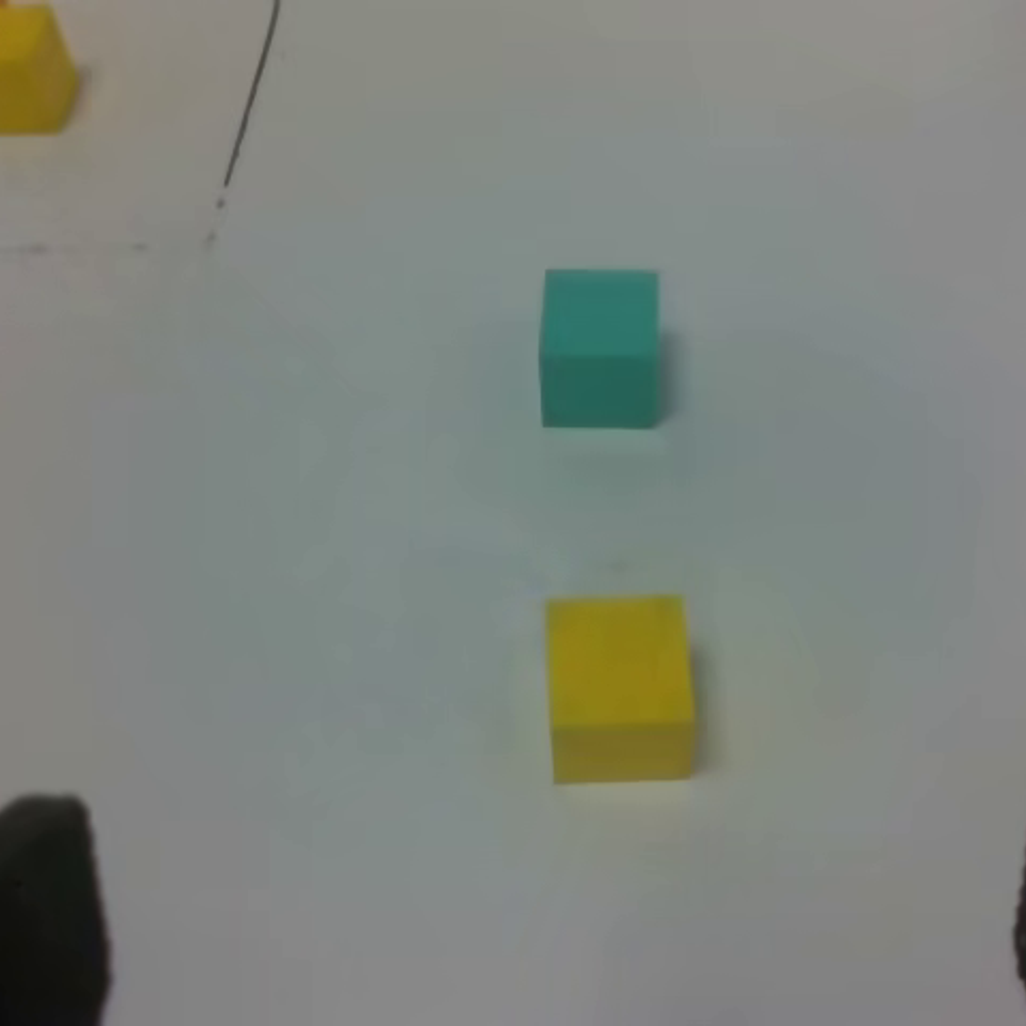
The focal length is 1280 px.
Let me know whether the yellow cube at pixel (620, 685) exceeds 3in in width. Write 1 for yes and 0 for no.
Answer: 0
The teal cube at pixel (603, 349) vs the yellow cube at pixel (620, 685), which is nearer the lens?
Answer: The yellow cube is nearer.
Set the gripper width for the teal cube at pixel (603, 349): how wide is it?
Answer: I'd estimate 4.1cm.
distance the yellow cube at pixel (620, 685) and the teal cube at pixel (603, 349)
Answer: It comes to 12.7cm.
